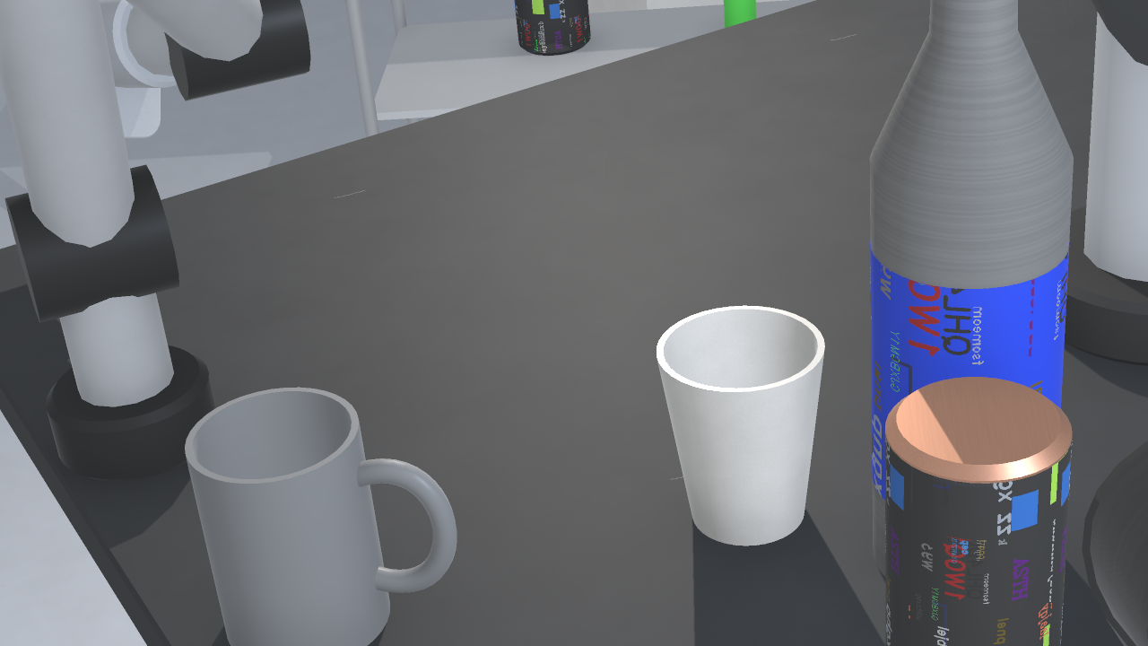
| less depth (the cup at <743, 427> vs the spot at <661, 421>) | cup at <743, 427> |
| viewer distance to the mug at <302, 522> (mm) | 732 |
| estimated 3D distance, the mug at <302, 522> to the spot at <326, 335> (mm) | 289 |
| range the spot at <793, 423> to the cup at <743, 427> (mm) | 23 |
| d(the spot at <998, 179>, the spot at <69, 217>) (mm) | 414 |
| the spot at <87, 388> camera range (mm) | 895 |
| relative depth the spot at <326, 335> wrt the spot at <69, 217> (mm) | 176 |
